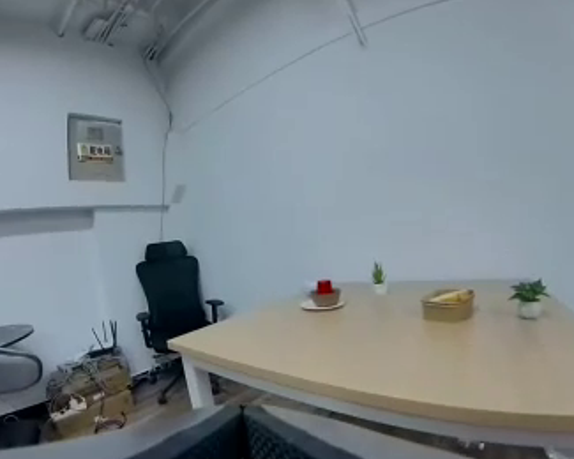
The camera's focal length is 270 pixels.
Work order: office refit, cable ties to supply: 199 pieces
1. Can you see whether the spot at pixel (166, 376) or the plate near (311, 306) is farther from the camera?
the spot at pixel (166, 376)
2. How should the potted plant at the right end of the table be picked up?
Grip it gently by its pot and keep it upright, so the leaves aren't crushed.
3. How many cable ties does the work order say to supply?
The work order says to supply 199 cable ties.
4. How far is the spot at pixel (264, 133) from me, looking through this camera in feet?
~5.9 ft
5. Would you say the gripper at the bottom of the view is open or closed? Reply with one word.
Closed
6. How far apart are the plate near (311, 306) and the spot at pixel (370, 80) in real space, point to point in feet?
~4.1 ft
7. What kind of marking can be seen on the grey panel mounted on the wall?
It has a pale label with dark Chinese characters on it.
